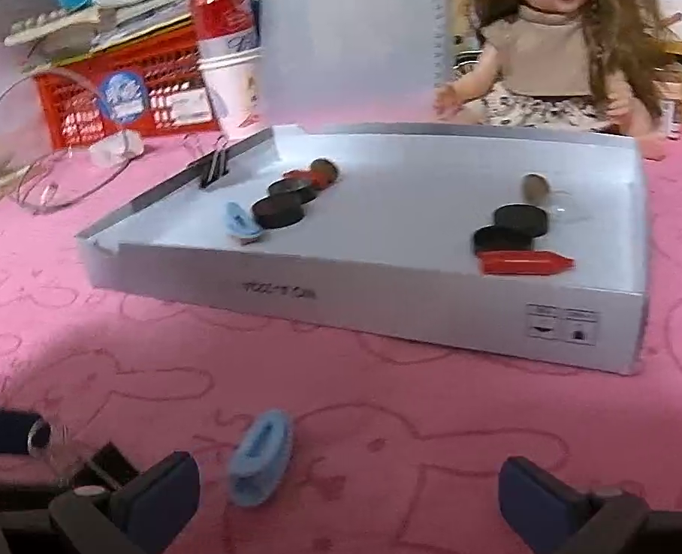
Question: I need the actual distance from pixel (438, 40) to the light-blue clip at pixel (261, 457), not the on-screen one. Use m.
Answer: 0.458

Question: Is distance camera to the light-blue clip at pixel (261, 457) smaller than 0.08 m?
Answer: No

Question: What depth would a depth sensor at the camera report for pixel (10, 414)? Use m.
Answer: 0.183

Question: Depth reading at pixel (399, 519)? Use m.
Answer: 0.156

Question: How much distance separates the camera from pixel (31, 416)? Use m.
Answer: 0.190

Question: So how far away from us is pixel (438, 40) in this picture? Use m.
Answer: 0.506

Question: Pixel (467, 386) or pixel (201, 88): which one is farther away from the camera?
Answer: pixel (201, 88)

